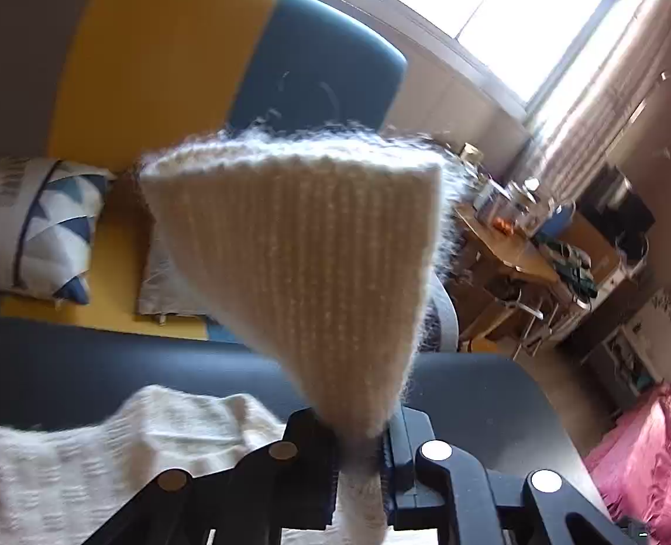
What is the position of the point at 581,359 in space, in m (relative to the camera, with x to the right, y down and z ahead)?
(1.810, 0.639, 2.142)

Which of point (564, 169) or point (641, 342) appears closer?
point (564, 169)

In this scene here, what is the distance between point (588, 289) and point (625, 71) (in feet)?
3.224

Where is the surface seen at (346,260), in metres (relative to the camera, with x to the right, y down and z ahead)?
(0.002, -0.002, 0.064)

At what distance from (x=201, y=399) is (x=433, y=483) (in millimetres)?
259

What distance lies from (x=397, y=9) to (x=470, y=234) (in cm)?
76.1

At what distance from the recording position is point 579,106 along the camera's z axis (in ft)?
3.636

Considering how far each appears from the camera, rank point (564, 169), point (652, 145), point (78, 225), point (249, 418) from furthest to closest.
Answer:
point (652, 145) > point (564, 169) > point (78, 225) > point (249, 418)

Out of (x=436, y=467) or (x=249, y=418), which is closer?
(x=436, y=467)

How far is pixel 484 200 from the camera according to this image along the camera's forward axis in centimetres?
112.9

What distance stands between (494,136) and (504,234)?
516mm

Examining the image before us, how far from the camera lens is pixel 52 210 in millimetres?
443

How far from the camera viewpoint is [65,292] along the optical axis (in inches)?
17.24

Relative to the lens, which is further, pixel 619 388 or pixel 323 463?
pixel 619 388

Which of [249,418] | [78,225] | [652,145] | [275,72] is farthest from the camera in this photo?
[652,145]

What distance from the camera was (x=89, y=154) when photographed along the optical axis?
59.4 centimetres

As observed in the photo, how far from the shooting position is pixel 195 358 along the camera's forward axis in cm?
32.3

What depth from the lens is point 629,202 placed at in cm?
183.7

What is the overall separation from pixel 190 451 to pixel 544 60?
1786 mm

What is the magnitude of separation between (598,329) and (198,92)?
2854mm

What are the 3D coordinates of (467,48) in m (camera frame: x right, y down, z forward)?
(0.479, -0.846, 1.090)

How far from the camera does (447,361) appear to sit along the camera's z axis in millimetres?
508

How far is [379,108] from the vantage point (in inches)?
32.83
